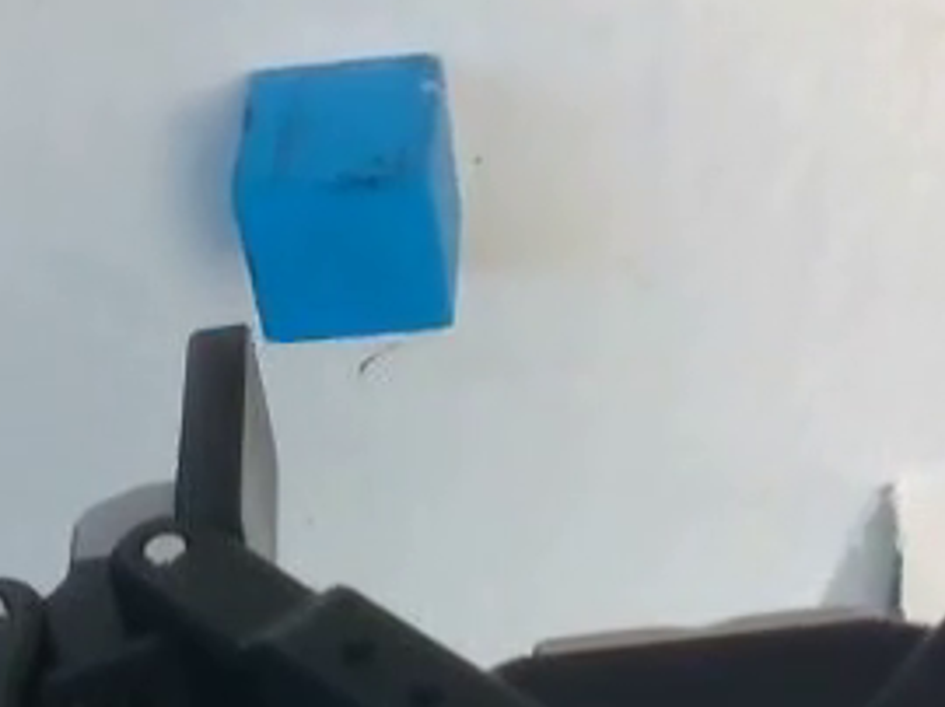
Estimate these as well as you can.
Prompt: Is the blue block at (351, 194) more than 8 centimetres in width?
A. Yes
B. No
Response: B

